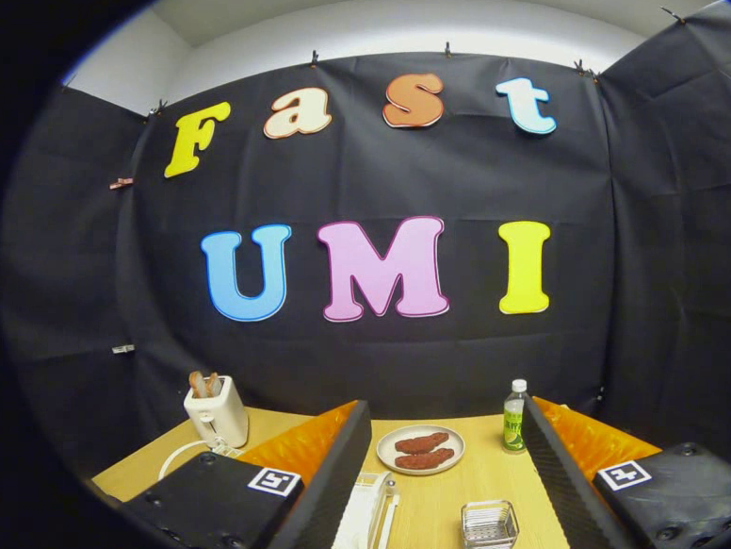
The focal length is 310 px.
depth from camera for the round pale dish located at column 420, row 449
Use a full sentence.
The camera is separated from the round pale dish located at column 420, row 449 by 0.578 meters.
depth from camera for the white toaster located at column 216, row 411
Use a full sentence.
The camera is separated from the white toaster located at column 216, row 411 by 0.608 meters.
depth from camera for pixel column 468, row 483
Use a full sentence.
The camera is separated from pixel column 468, row 483 by 0.443 meters.
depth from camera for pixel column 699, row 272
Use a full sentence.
The camera is separated from pixel column 699, row 272 by 0.434 meters.
